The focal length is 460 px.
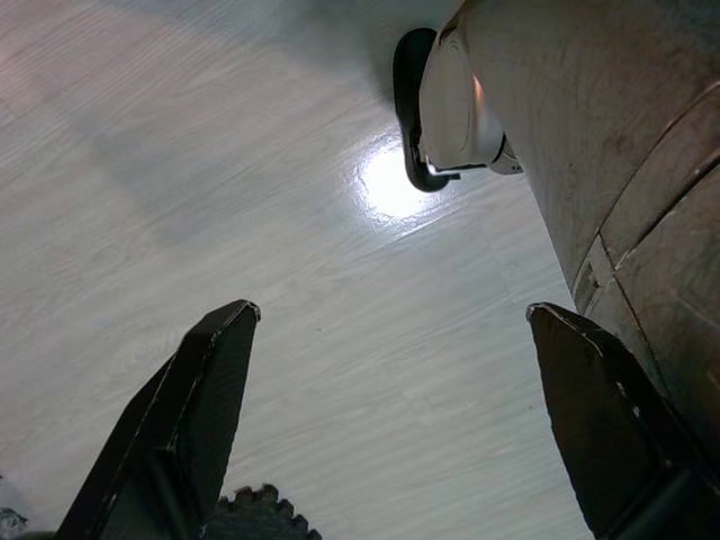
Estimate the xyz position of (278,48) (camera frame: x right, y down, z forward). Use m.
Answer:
(-0.095, -0.245, 0.514)

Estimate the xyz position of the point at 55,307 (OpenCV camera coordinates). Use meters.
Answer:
(-0.417, 0.054, 0.620)

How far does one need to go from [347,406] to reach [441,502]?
25.4 centimetres

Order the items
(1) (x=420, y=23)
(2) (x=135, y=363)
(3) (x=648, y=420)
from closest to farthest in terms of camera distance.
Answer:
1. (3) (x=648, y=420)
2. (1) (x=420, y=23)
3. (2) (x=135, y=363)

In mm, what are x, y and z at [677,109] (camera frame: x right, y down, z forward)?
(62, -31, 90)

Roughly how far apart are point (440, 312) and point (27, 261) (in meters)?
0.547

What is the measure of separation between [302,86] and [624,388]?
1.710 feet

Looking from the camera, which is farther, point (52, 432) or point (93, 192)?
point (52, 432)

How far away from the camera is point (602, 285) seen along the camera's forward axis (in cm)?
11.0

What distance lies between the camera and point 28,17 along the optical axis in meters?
0.495

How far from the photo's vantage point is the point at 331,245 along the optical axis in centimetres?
60.1

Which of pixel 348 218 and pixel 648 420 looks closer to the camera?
pixel 648 420

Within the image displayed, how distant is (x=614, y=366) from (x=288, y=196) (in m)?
0.527

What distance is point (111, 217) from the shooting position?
577mm

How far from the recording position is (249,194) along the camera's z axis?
0.572 m

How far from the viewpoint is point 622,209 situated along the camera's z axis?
0.103m

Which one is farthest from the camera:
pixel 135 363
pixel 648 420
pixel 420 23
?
pixel 135 363

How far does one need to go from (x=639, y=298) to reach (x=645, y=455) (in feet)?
0.130

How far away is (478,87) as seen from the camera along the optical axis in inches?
8.26

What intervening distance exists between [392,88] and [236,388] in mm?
506

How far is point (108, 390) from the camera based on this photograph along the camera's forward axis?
0.679 meters

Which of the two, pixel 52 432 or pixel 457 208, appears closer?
pixel 457 208

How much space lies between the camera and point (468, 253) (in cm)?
59.7
